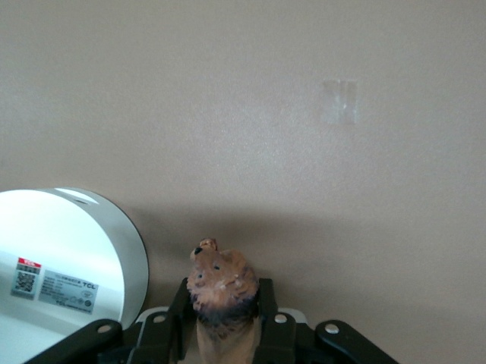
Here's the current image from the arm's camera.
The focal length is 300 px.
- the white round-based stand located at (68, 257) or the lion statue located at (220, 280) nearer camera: The lion statue.
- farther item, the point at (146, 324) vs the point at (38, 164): The point at (38, 164).
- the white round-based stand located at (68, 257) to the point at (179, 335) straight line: 9.3 cm.
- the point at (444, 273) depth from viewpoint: 19.5 cm.
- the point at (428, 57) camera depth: 19.3 cm.
